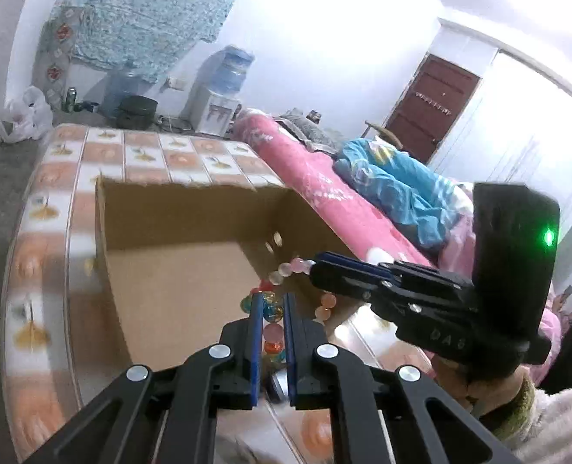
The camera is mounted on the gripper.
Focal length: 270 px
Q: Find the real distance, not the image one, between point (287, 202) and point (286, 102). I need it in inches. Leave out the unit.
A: 85.6
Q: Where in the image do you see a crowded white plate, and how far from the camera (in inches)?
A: Not found.
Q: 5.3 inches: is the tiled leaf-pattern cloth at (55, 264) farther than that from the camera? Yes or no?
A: Yes.
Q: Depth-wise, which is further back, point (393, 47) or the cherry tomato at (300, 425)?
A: Not visible.
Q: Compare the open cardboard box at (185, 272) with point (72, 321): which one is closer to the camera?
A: point (72, 321)
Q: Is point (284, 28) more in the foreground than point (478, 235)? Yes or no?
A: No.
